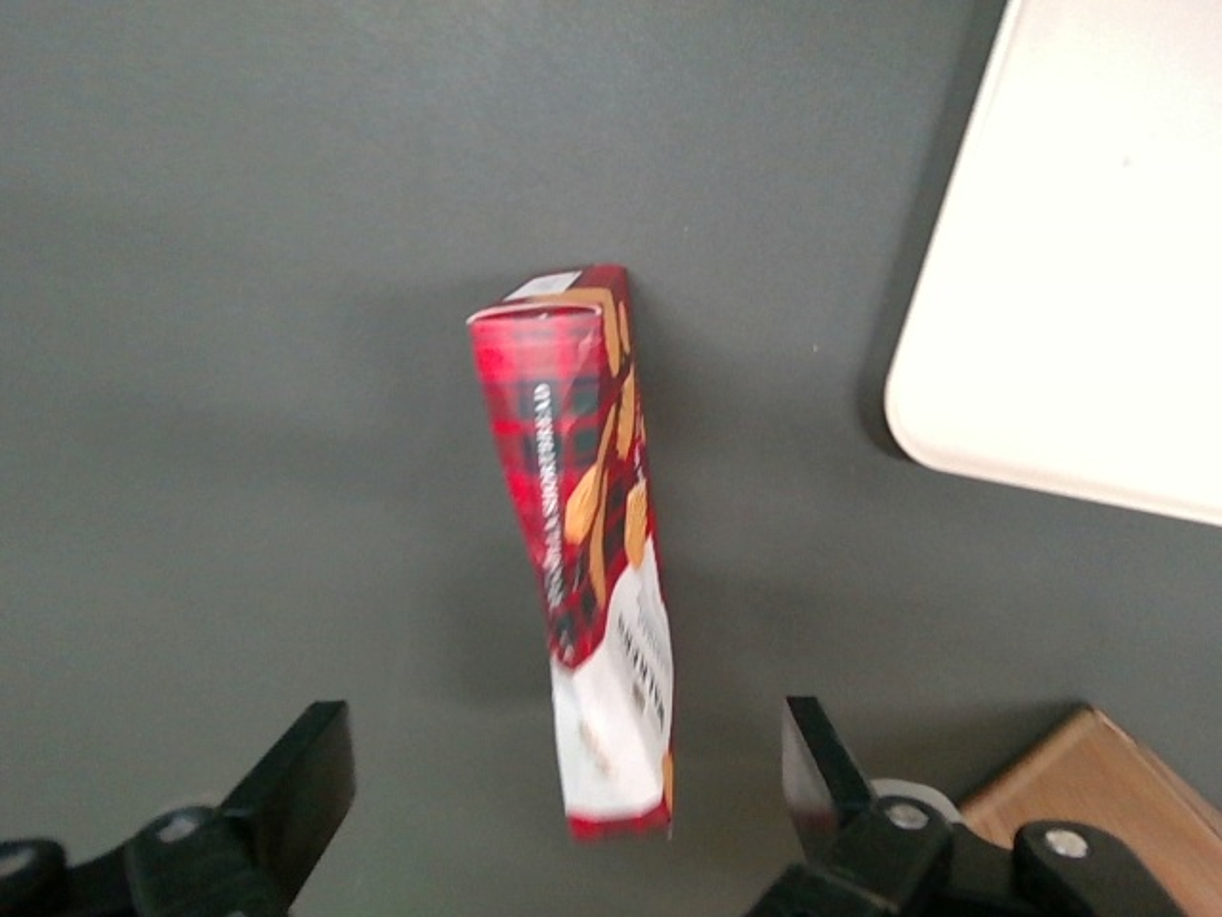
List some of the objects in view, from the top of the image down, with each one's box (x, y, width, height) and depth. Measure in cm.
1. white tray: [886, 0, 336, 523], 30.8 cm
2. red snack box: [468, 264, 206, 573], 21.9 cm
3. brown wooden block: [962, 709, 260, 208], 35.2 cm

